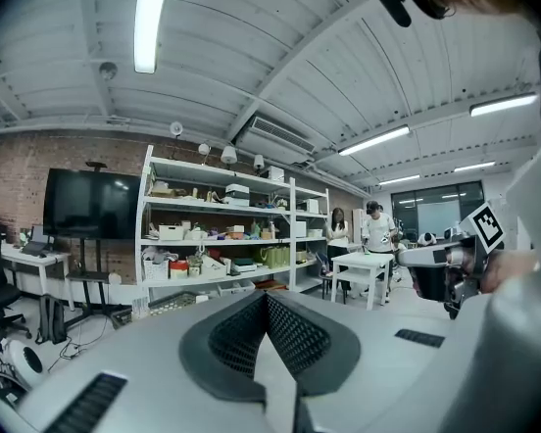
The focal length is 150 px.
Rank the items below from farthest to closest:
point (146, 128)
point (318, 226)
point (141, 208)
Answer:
point (318, 226), point (146, 128), point (141, 208)

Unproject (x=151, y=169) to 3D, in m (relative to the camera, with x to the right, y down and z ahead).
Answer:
(-1.414, -0.558, 1.428)

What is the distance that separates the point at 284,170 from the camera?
10.348ft

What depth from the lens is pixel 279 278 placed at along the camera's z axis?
273.2 centimetres

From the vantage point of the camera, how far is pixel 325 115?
1.963m

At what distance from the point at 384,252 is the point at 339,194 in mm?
2765

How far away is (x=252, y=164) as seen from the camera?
8.734 feet

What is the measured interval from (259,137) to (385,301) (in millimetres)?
3220

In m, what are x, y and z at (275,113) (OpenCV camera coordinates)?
(0.090, -1.575, 1.983)

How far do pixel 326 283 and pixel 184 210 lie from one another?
2.577 m

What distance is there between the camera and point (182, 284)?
1312mm

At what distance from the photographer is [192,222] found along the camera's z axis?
6.534 feet

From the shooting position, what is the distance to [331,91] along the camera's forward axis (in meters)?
1.502

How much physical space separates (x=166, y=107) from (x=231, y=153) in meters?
1.302

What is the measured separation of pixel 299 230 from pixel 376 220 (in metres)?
1.291

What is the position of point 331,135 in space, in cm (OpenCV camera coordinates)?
(116.6, -153.1, 249.6)

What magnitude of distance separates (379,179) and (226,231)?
5.245m

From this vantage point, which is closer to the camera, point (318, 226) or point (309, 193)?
point (309, 193)

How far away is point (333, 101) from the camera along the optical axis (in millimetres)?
1669

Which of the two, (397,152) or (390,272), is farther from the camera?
(397,152)

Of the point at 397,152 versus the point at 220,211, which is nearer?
the point at 220,211

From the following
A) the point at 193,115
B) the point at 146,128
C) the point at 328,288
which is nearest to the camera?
the point at 146,128

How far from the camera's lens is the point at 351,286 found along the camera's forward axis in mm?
2328
